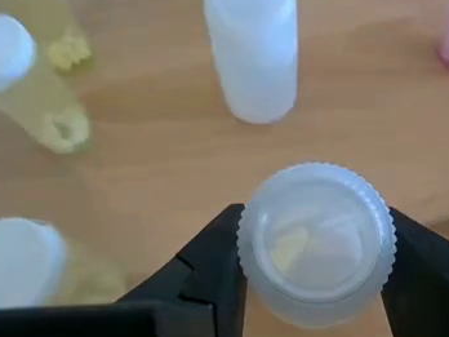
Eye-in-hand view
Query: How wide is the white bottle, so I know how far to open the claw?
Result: ~3.4 cm.
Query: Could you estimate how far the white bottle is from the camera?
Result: ~8.7 cm.
